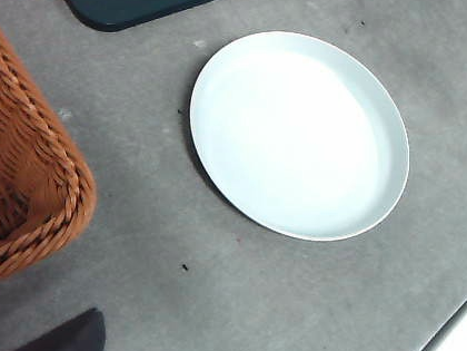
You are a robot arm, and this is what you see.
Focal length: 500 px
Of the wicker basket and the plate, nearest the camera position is the wicker basket.
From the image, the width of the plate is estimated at 7 inches.
